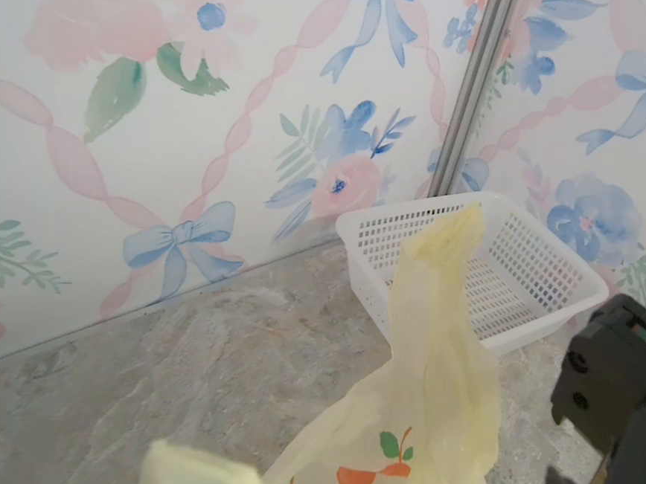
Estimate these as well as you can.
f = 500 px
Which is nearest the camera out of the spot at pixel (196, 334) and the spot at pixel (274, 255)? The spot at pixel (196, 334).
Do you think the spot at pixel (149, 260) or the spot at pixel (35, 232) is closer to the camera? The spot at pixel (35, 232).
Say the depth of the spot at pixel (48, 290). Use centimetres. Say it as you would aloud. Sixty-one centimetres.
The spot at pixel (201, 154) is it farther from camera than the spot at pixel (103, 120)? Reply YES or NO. YES.
